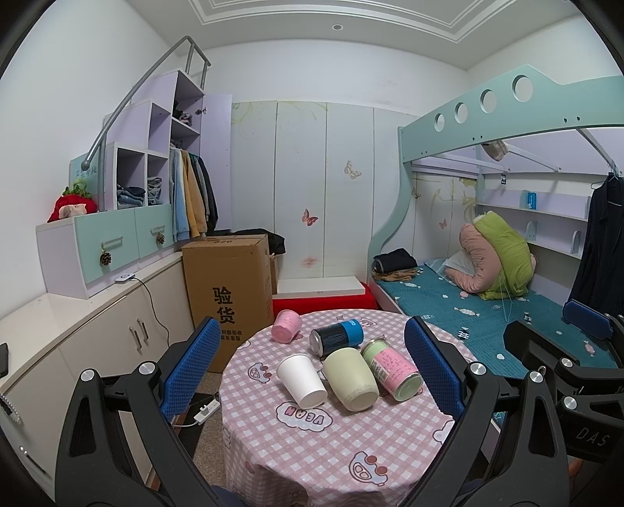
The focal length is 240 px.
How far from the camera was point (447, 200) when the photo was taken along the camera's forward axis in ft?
6.370

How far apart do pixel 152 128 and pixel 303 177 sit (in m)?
1.193

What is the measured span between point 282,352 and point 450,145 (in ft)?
4.468

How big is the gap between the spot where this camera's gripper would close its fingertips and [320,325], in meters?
0.552

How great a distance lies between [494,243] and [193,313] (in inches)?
78.84

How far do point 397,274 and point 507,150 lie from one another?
118.2cm

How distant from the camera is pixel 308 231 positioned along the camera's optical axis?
1921mm

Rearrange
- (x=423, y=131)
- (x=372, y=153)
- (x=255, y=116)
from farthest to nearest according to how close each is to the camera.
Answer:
1. (x=372, y=153)
2. (x=255, y=116)
3. (x=423, y=131)

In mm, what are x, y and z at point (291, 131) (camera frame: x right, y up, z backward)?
(-174, 948, -1736)

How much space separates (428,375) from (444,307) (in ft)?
4.708

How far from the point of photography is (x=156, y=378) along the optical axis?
0.205 feet

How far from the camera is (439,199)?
193.6 cm

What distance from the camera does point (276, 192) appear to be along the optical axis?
1.832 meters

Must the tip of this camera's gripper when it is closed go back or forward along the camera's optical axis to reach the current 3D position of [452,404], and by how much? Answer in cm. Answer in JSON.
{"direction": "back", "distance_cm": 7.1}

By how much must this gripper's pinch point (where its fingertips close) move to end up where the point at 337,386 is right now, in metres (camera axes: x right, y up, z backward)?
(0.042, -0.193, -0.226)

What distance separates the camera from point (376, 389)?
0.334 meters

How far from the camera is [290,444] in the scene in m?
0.275

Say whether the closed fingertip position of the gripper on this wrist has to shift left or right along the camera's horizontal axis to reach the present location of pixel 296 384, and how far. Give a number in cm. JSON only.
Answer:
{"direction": "left", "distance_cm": 2.8}

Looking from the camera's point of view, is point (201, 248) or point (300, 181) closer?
point (201, 248)

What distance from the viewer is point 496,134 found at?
739mm

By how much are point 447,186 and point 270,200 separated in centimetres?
158.9

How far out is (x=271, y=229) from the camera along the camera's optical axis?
1.889 m

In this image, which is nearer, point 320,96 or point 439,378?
point 439,378

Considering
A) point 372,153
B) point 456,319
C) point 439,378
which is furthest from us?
point 372,153

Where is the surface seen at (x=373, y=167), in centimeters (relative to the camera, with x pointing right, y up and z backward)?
(50.1, 68.5, -185.3)

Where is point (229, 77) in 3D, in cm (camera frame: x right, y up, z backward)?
(-71.7, 149.1, -156.9)

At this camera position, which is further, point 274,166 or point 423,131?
point 274,166
